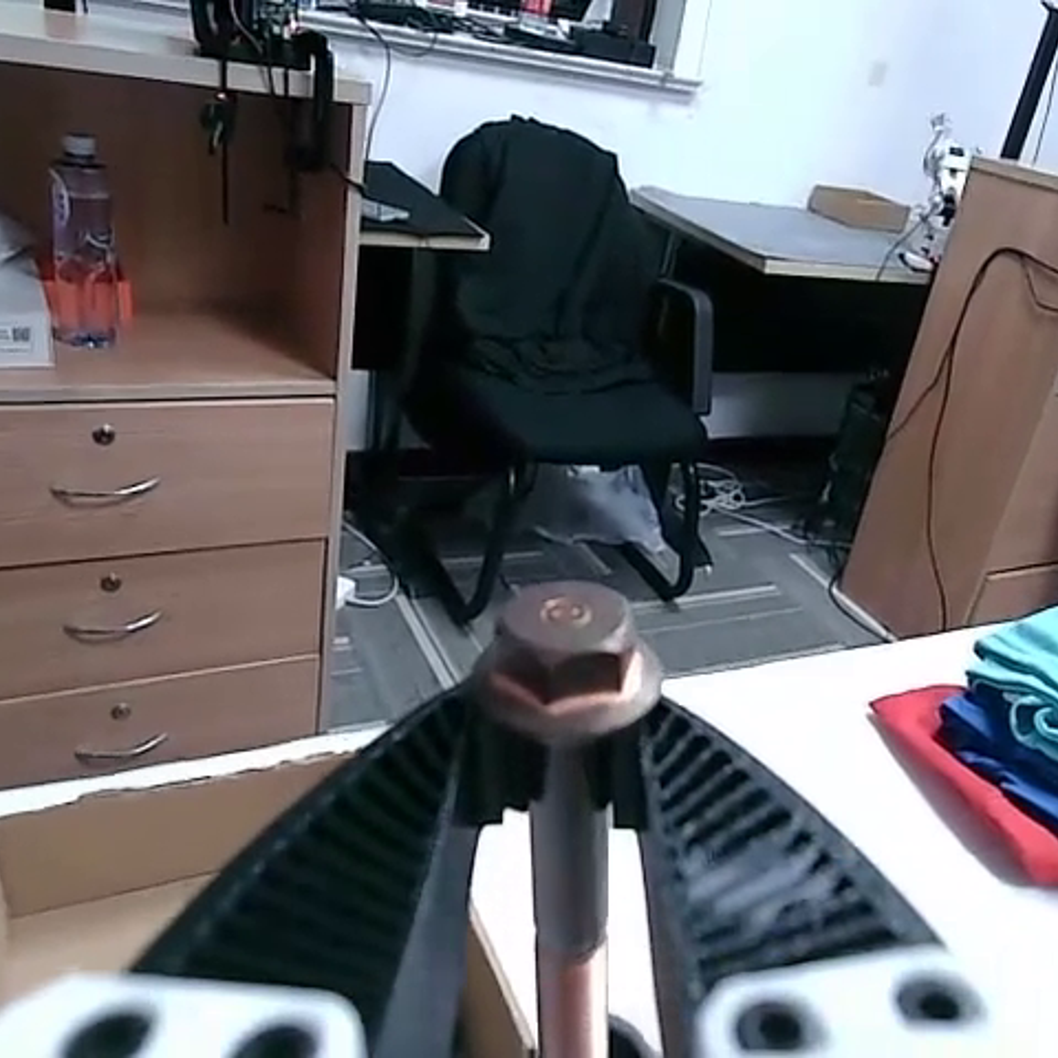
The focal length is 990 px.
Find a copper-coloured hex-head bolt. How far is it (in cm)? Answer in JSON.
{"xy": [567, 673], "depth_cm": 11.7}
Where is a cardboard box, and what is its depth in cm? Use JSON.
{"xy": [76, 882], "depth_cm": 38.1}
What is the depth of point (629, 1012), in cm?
38.4
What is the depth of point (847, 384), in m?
2.913
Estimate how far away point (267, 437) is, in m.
1.157
